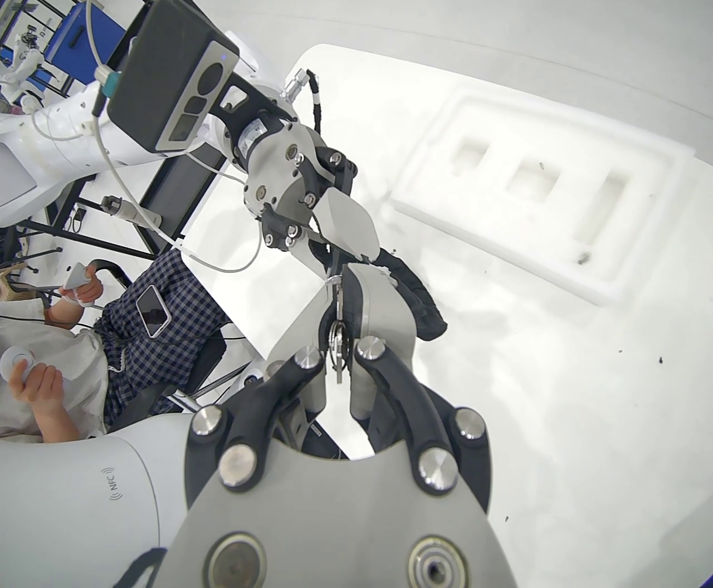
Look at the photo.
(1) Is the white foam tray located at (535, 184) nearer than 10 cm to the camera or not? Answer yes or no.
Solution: No.
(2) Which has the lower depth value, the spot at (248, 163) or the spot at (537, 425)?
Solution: The spot at (248, 163).
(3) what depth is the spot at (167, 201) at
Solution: Around 105.2 cm.
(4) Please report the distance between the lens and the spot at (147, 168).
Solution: Around 186.3 cm.
